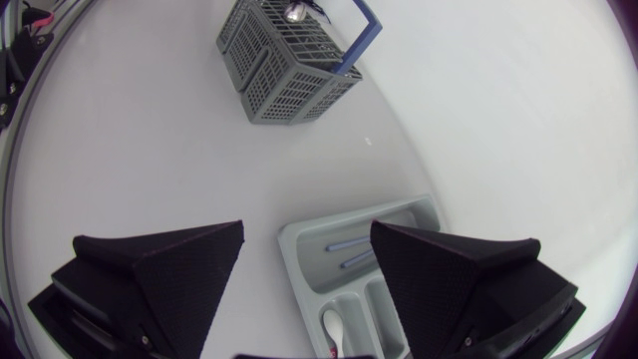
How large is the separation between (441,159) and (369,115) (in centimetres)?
27.6

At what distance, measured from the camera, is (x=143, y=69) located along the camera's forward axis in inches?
9.14

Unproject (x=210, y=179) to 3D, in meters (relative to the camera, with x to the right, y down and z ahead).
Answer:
(-0.110, 0.012, 0.235)

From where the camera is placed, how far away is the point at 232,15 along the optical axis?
0.305m

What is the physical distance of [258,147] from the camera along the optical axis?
0.982 ft

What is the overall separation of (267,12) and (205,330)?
0.341m

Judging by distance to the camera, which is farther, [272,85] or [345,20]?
[345,20]

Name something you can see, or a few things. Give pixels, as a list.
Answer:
- organizer (299, 254)

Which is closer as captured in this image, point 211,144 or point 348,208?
point 211,144

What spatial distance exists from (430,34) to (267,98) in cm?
67.1

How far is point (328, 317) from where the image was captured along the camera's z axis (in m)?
0.224

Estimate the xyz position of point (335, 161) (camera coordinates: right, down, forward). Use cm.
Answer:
(4.4, -1.2, 38.8)

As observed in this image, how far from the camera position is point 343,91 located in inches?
13.12

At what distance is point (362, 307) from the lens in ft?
0.717

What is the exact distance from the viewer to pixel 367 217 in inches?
12.07

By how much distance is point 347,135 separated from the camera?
0.456m

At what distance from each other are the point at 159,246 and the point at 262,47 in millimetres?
283

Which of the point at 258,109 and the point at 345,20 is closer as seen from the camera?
the point at 258,109
